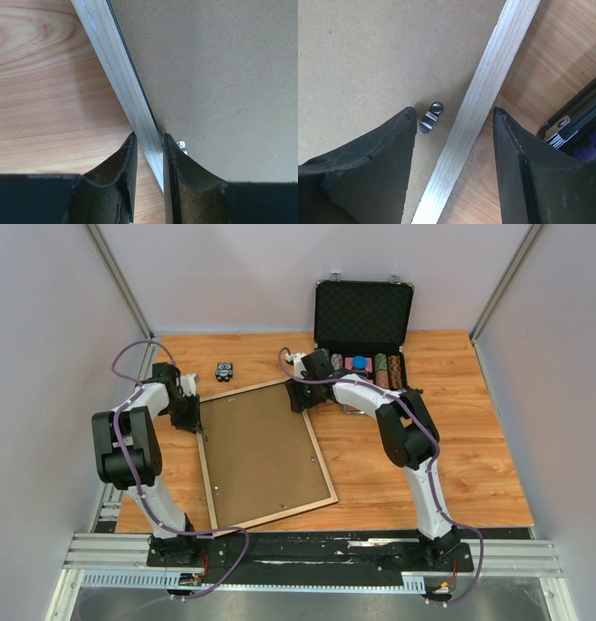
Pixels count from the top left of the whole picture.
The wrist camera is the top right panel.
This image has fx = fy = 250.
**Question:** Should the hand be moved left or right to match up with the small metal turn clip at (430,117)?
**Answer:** left

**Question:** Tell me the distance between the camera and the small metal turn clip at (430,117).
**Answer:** 0.154m

